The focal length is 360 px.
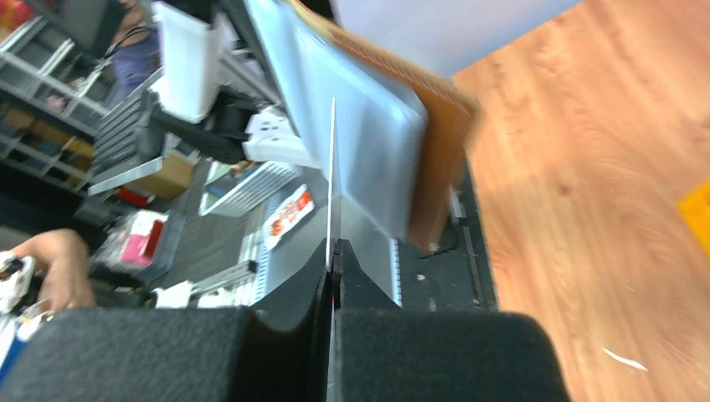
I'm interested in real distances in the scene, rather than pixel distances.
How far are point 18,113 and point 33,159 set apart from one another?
0.479 metres

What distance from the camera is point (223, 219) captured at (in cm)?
308.1

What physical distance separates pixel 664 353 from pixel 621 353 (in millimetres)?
33

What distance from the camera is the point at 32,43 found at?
3432 mm

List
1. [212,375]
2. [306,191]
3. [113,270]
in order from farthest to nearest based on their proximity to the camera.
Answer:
[113,270] > [306,191] > [212,375]

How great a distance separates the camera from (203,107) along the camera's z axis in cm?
47.2

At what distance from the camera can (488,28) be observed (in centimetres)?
68.0

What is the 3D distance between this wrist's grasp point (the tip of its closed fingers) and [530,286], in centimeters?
38.2

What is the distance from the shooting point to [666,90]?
17.69 inches

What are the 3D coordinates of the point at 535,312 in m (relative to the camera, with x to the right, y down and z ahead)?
(0.219, 0.136, 0.426)

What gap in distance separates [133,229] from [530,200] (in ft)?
12.189

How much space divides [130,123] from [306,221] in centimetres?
39.5

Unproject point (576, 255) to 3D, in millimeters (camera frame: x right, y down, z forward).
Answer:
(269, 67, 427)

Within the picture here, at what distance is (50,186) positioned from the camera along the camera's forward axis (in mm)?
3841

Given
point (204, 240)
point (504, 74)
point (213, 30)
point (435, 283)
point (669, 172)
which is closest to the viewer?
point (213, 30)

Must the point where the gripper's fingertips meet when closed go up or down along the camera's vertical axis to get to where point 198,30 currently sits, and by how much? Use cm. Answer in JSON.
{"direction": "up", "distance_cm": 18.6}

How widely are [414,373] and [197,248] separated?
135.78 inches

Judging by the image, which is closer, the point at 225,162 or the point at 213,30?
the point at 213,30

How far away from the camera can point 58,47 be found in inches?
140.75

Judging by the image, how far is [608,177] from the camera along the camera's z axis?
446 mm

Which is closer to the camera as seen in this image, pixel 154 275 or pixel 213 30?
pixel 213 30

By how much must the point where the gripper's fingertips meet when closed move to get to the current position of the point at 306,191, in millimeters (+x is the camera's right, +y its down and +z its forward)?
(-103, -38, 713)

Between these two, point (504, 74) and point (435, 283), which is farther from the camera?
point (504, 74)

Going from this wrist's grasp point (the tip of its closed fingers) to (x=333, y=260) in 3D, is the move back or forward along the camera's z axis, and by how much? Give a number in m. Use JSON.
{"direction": "back", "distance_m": 0.033}

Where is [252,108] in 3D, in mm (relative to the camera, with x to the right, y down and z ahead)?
(-145, -132, 526)

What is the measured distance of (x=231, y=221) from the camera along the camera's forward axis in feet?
9.744

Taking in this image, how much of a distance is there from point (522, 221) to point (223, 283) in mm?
706
